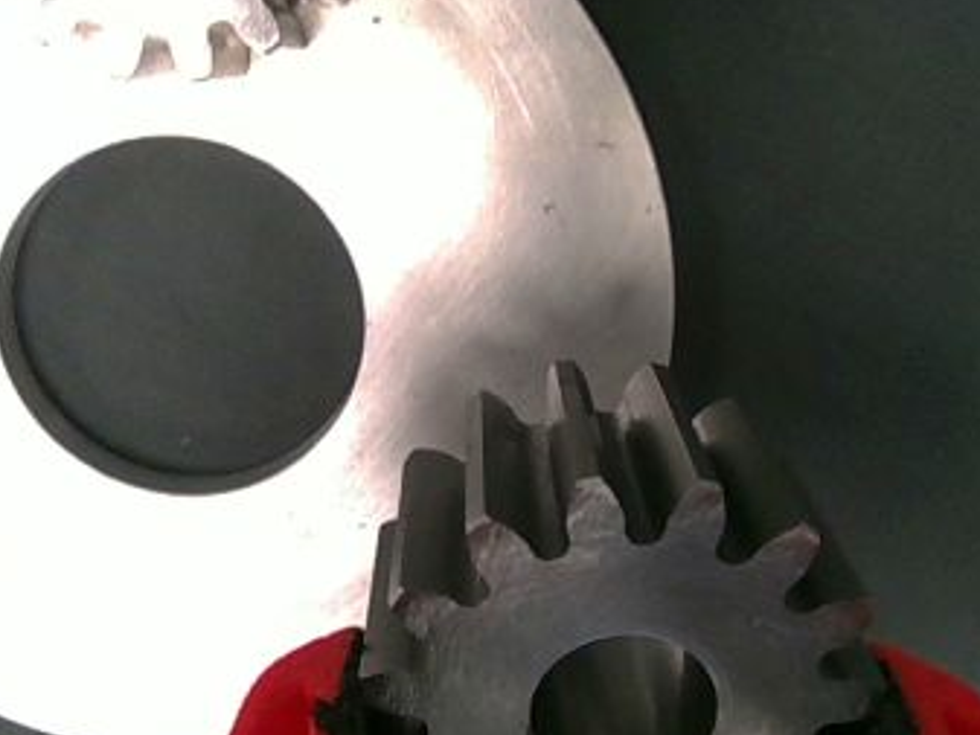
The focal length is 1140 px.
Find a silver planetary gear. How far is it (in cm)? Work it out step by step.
Location: (615, 628)
Endpoints: (367, 636), (862, 636)
Span in the image = 862 - 367 = 495 px
Real span: about 3.9 cm
Depth = focal length * real span / span in the image = 1140 * 3.9 / 495 = 9.0 cm
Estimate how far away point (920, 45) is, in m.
0.153
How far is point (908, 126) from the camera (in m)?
0.157
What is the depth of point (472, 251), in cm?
15.1
